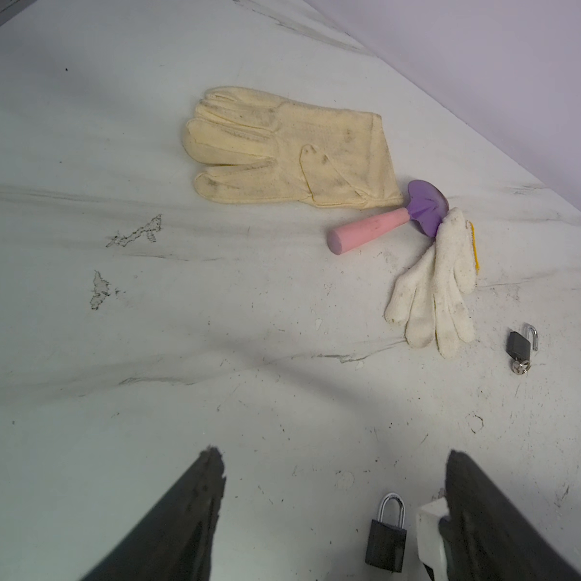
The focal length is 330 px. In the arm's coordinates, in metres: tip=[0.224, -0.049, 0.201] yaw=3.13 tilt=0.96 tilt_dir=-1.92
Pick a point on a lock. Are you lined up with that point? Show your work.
Lock: at (387, 537)
Where the gripper would land, going straight down: (230, 456)
Gap right in the image ≈ 0.129 m
Gap up in the image ≈ -0.059 m
Image right, in the arm's axes = (cos(yaw), sin(yaw)) = (cos(3.13), sin(3.13)) = (-1.000, 0.012)
Image up, in the arm's axes = (-sin(yaw), cos(yaw)) = (-0.012, -1.000)
Move = gap right · image right + gap up · image up = 0.129 · (-1.000, 0.012) + (-0.059) · (-0.012, -1.000) = (-0.128, 0.061) m
New position = tip + move = (0.224, -0.049) + (-0.128, 0.061) = (0.096, 0.012) m
Length of the move = √((-0.128)² + 0.061²) = 0.142 m
Lined up (within 0.02 m)? 0.142 ≥ 0.02, so no
